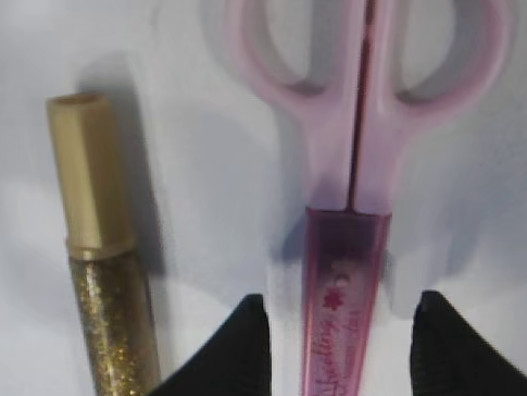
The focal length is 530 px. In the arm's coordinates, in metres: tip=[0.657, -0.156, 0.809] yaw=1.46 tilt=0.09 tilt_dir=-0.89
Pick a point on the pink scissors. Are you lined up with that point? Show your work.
Pink scissors: pixel (355, 218)
Going straight down, the gripper lands at: (337, 304)
Gap right in the picture ~ 0.004 m
Gap up in the picture ~ 0.022 m
Picture right, in the arm's axes = (cos(yaw), sin(yaw)) = (cos(1.46), sin(1.46)) = (0.111, 0.994)
Picture up, in the arm's axes = (-sin(yaw), cos(yaw)) = (-0.994, 0.111)
Move = gap right * picture right + gap up * picture up = 0.004 * (0.111, 0.994) + 0.022 * (-0.994, 0.111) = (-0.021, 0.006) m
New position = tip + move = (0.657, -0.156) + (-0.021, 0.006) = (0.636, -0.150) m
Distance to move = sqrt((-0.021)**2 + 0.006**2) = 0.022 m
Lined up (within 0.02 m)? 0.022 >= 0.02, so no
